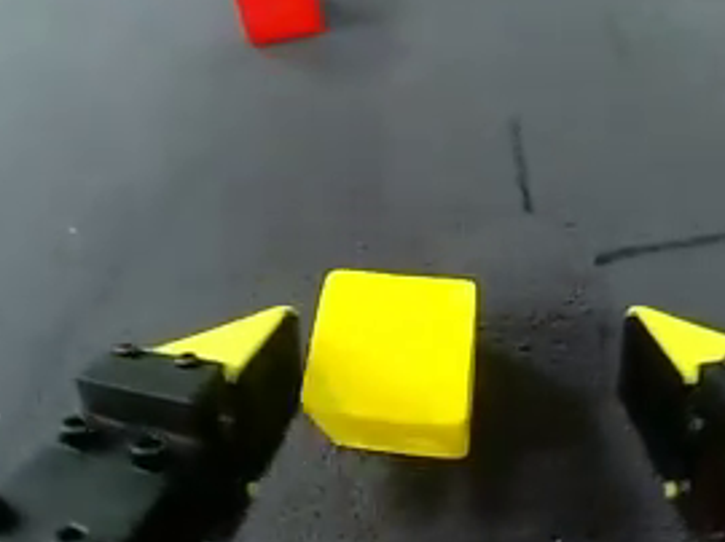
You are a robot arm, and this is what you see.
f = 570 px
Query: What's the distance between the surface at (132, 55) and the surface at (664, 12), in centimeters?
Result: 23
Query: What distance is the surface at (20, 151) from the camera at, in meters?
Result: 0.20
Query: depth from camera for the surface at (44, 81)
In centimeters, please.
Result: 22
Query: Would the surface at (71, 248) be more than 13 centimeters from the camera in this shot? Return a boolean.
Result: True
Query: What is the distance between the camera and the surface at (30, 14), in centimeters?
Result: 27
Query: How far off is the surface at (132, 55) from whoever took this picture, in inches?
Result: 9
